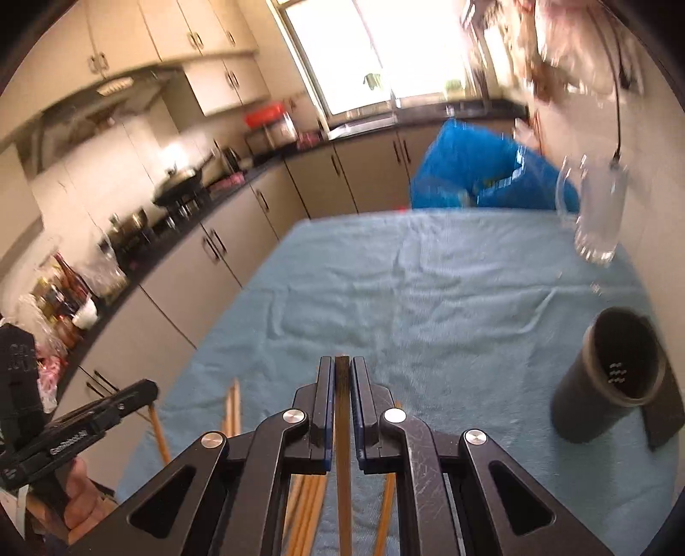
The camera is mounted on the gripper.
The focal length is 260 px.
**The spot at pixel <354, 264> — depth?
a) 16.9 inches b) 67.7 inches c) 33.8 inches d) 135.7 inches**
a

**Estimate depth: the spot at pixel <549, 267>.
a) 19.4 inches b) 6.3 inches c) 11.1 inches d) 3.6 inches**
c

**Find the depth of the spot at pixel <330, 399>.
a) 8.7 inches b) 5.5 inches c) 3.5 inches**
c

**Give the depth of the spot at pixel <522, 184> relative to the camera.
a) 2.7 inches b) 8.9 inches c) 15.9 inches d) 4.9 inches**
c

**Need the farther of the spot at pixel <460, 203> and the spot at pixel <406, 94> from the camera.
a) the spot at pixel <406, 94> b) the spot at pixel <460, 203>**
a

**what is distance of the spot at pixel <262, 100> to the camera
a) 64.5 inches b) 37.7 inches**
a

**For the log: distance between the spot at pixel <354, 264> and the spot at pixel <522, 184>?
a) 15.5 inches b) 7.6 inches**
a

